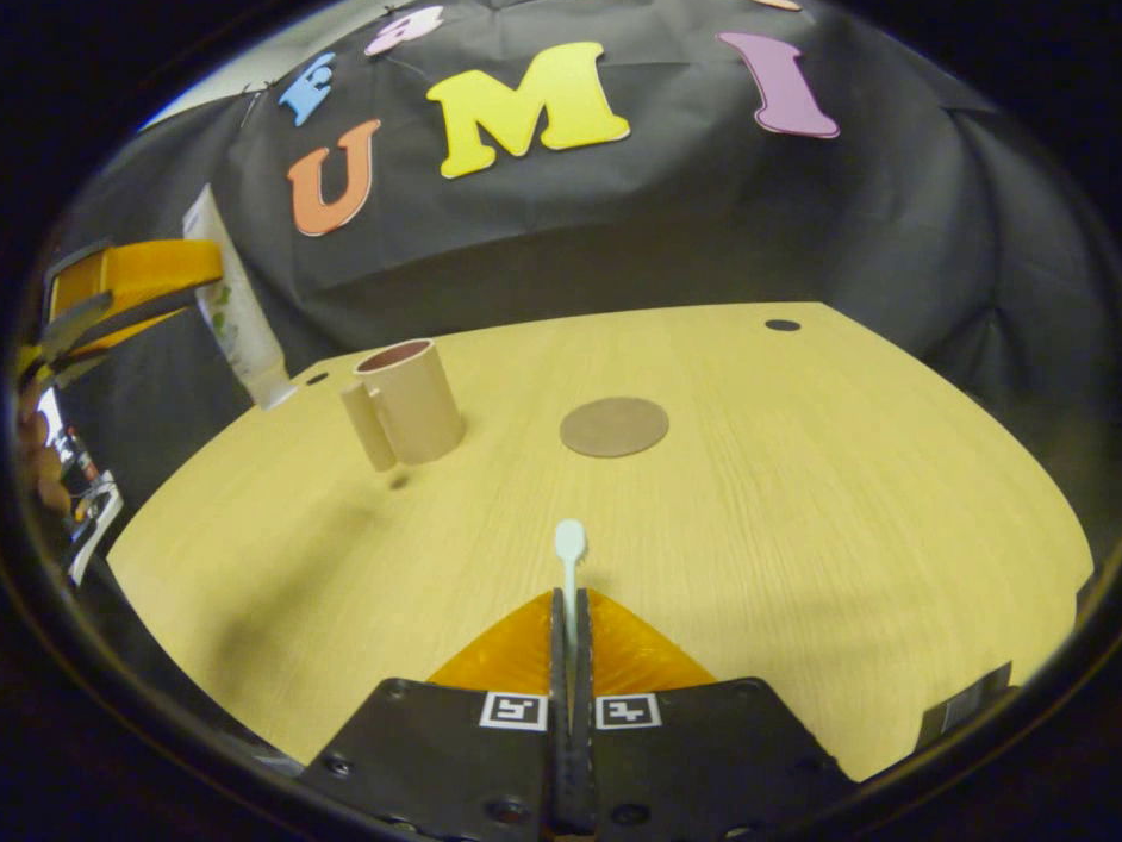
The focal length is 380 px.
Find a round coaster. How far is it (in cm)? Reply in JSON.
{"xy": [614, 426], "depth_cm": 33.4}
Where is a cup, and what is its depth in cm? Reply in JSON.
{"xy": [405, 401], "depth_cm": 29.4}
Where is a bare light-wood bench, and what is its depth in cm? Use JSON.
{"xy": [766, 484], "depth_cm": 24.0}
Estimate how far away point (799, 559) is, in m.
0.18
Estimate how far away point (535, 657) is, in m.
0.09
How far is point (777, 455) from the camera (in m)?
0.26
